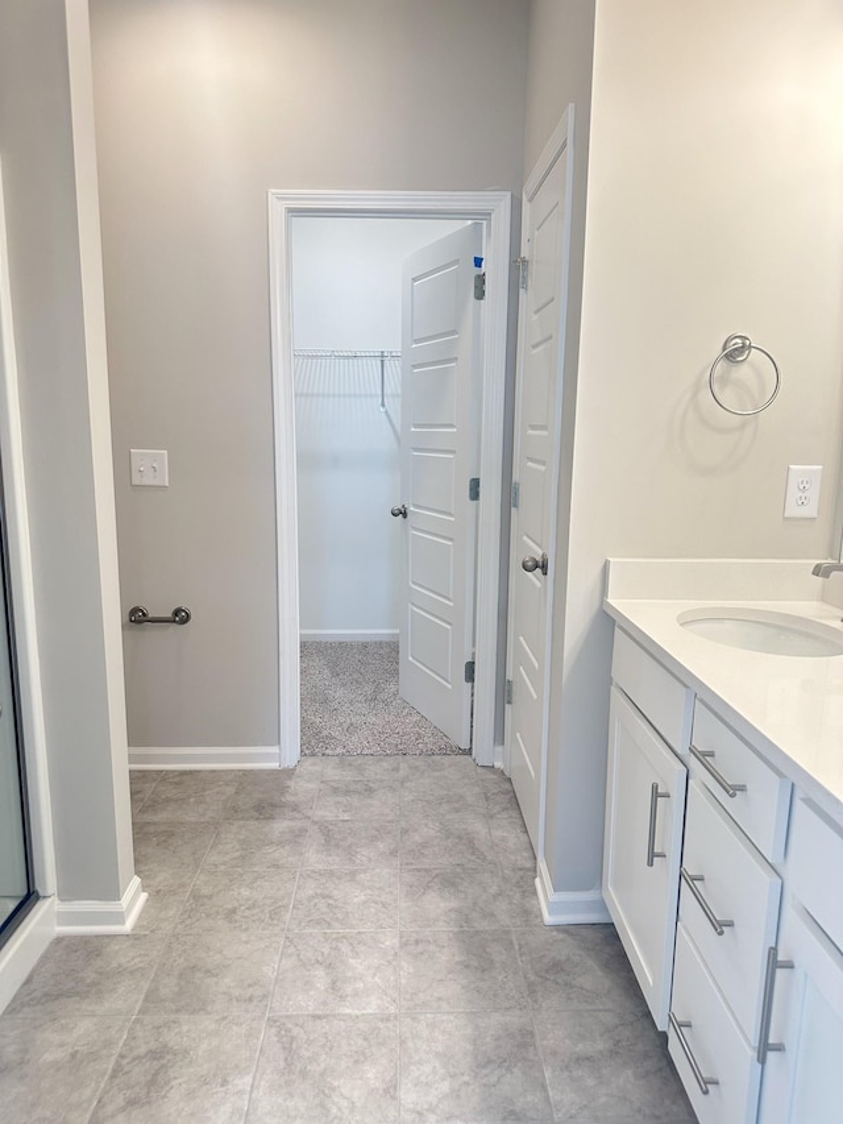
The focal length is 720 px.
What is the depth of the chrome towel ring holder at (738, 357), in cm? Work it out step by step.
Edge pixels: (743, 334), (743, 418)
Actual size ≈ 19.1 cm
Apparent size = 418 − 334 = 84 px
Distance from the camera = focal length × actual size / apparent size = 720 × 19.1 / 84 = 163.7 cm
